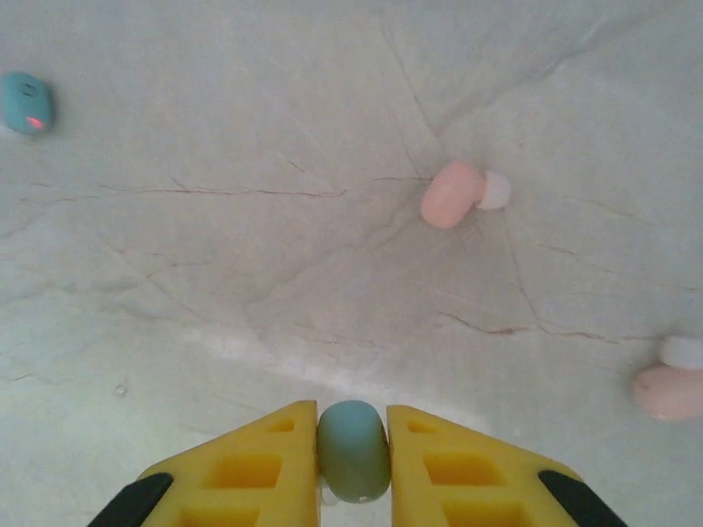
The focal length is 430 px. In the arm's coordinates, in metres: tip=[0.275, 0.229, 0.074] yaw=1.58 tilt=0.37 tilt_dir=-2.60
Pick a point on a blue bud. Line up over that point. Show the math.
Blue bud: pixel (353, 452)
Spot straight below the gripper: (353, 427)
Offset right in the image ~ 0.002 m
Offset up in the image ~ 0.001 m
Image right, in the arm's axes = (cos(yaw), sin(yaw)) = (cos(1.58), sin(1.58)) = (-0.009, 1.000)
Image up, in the arm's axes = (-sin(yaw), cos(yaw)) = (-1.000, -0.009)
Move = offset right * image right + offset up * image up = 0.002 * (-0.009, 1.000) + 0.001 * (-1.000, -0.009) = (-0.001, 0.002) m
Goal = tip + move = (0.275, 0.229) + (-0.001, 0.002) = (0.274, 0.231) m
Distance to move = sqrt((-0.001)**2 + 0.002**2) = 0.002 m
Lined up before the move (within 0.02 m)? 0.002 < 0.02, so yes
